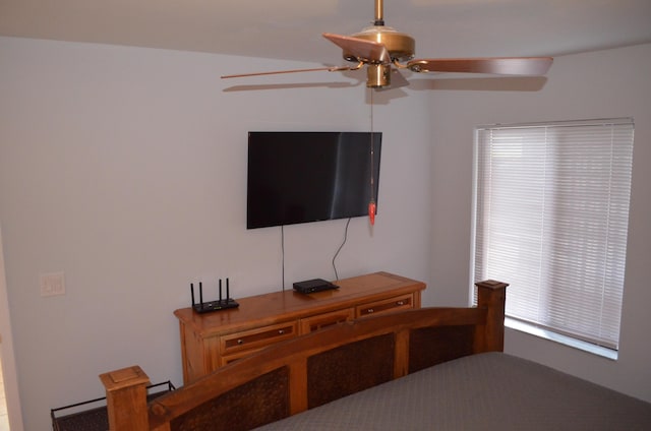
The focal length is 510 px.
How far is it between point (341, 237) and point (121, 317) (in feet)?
5.57

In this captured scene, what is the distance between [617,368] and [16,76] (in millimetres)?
4020

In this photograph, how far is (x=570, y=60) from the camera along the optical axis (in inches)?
136

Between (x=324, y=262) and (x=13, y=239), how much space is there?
2062 mm

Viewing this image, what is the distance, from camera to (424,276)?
4.59m

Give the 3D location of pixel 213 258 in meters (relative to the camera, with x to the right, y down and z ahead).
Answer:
(-0.75, 0.29, 3.41)

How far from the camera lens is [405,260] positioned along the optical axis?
4.43 meters

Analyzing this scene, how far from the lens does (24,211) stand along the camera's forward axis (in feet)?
9.11

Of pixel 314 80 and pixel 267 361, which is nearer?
pixel 267 361

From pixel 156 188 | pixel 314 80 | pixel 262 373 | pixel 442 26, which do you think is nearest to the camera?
pixel 262 373

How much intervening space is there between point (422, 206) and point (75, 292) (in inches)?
110

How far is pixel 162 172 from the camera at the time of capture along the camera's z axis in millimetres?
3158

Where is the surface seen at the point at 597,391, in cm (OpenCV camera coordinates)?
(121, 78, 228)

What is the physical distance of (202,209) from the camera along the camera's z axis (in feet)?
10.9

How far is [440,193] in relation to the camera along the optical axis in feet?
14.6

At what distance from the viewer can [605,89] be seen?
10.8 feet

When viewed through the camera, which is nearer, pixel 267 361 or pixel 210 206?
pixel 267 361

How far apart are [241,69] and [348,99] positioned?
906mm

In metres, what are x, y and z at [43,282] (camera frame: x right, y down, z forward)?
(-1.57, 0.37, 2.85)

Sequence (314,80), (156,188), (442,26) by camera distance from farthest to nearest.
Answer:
(314,80) > (156,188) > (442,26)

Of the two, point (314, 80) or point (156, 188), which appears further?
point (314, 80)

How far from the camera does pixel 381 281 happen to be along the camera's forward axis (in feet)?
12.8

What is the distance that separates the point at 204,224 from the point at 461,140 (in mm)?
2221
